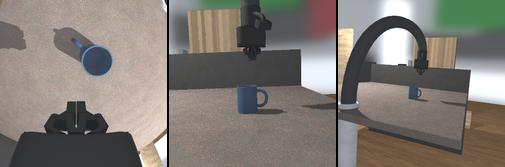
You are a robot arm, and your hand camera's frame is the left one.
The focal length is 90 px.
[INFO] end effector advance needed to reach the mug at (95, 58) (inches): 6
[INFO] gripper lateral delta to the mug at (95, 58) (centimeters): right: 5
